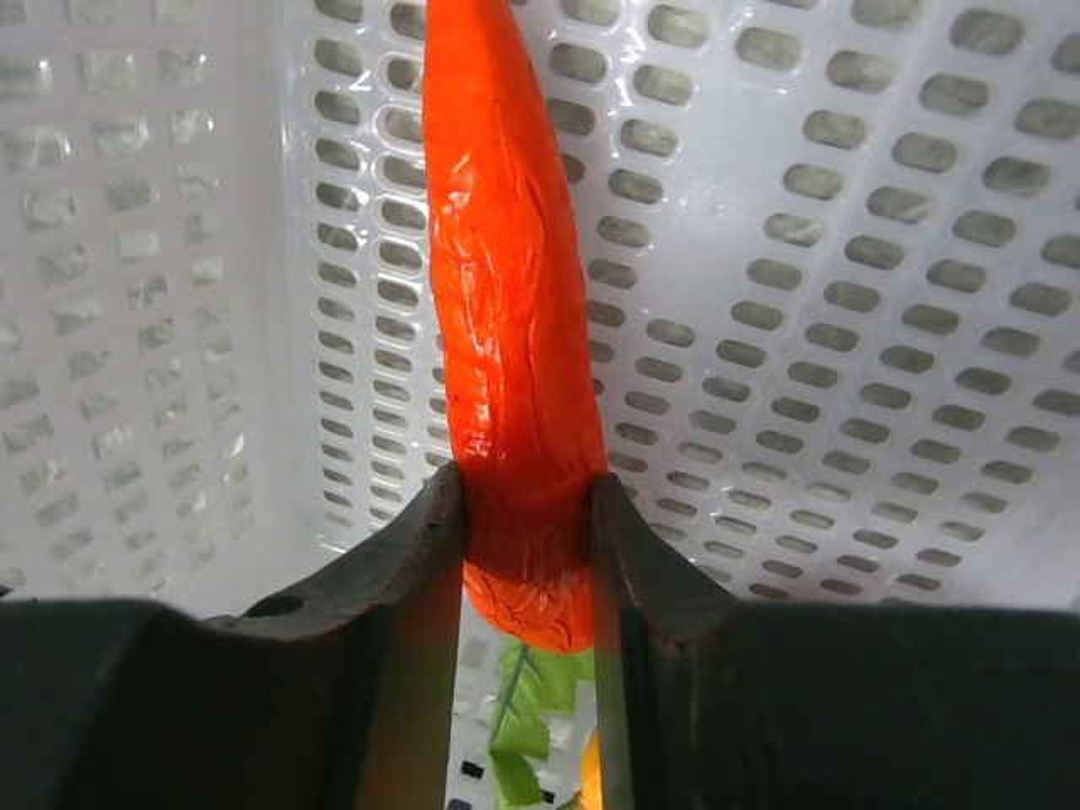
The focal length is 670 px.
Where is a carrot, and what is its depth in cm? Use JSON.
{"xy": [508, 286], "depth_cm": 11.8}
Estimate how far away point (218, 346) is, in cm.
15.4
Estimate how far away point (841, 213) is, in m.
0.123
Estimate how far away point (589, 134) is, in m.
0.126
